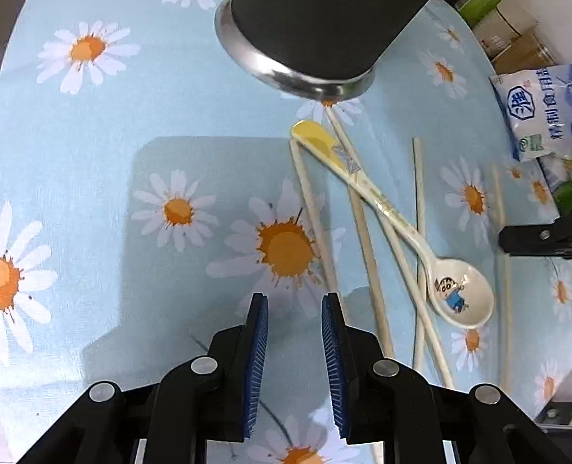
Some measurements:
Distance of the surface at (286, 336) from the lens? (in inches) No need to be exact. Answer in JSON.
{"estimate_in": 6}
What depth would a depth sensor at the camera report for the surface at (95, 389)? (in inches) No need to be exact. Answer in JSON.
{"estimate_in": 3}
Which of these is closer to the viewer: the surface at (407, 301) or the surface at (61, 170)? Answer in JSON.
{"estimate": "surface at (61, 170)"}
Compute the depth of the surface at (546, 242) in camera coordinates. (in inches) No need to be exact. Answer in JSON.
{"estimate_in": 6}
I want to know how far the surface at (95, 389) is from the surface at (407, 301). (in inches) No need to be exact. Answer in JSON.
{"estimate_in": 6}
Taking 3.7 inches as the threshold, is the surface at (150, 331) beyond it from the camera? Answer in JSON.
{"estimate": true}
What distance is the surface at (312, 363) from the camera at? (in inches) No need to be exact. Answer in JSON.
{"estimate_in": 6}
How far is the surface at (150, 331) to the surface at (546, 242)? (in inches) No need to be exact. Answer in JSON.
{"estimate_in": 8}
